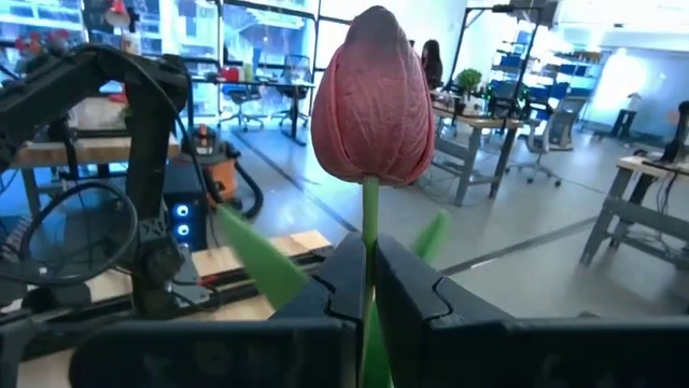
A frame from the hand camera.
more remote of the spot at pixel (x=230, y=88) and the spot at pixel (x=355, y=222) = The spot at pixel (x=230, y=88).
farther from viewpoint the spot at pixel (x=272, y=221) vs the spot at pixel (x=261, y=149) = The spot at pixel (x=261, y=149).
the spot at pixel (x=654, y=178) camera depth = 2.3 m.
depth order the spot at pixel (x=153, y=179) vs the spot at pixel (x=666, y=237) - farther = The spot at pixel (x=666, y=237).
distance from the spot at pixel (x=654, y=178) to the spot at pixel (x=272, y=221) = 2.6 m.
